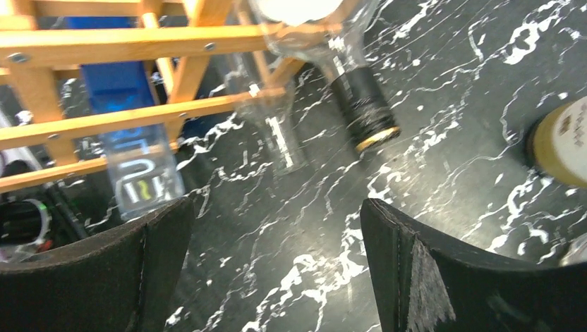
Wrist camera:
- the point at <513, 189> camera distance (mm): 292
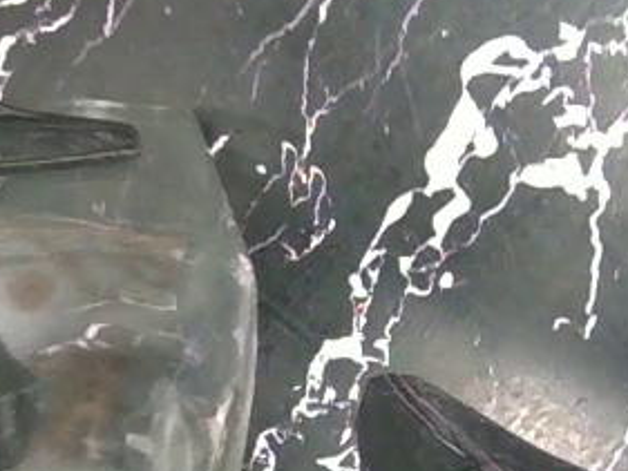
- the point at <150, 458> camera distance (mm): 141
